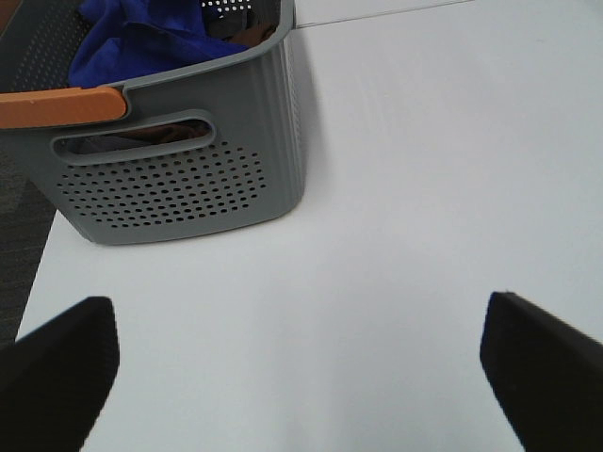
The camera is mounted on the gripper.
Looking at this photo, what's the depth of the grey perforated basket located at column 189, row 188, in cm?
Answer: around 39.7 centimetres
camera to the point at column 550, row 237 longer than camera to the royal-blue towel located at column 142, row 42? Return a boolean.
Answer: false
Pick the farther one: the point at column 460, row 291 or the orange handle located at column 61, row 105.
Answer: the point at column 460, row 291
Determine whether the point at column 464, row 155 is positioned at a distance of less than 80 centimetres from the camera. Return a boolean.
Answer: true
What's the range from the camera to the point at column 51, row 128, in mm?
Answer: around 329 millimetres
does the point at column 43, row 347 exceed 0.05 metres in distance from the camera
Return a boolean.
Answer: true
